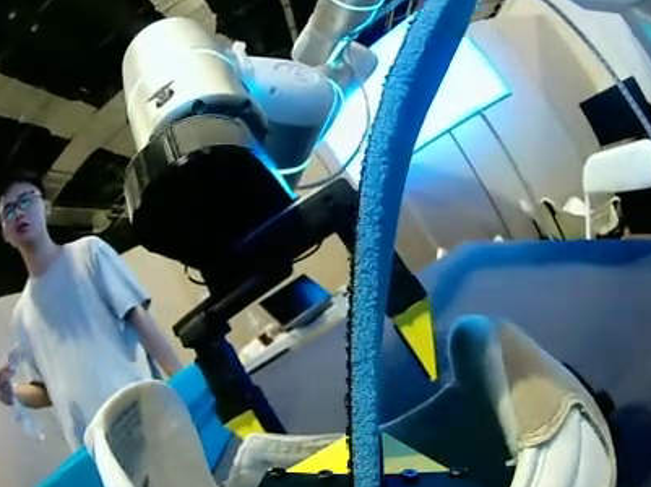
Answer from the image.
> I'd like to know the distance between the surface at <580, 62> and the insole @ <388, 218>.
2.97 meters
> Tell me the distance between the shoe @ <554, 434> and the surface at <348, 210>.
0.14 meters
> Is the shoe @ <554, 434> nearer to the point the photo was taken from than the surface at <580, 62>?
yes
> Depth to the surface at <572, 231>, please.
1.52 meters
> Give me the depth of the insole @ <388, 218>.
0.07 meters
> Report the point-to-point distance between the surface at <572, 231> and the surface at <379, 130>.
1.96 meters
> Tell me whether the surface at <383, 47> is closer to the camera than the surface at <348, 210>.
no
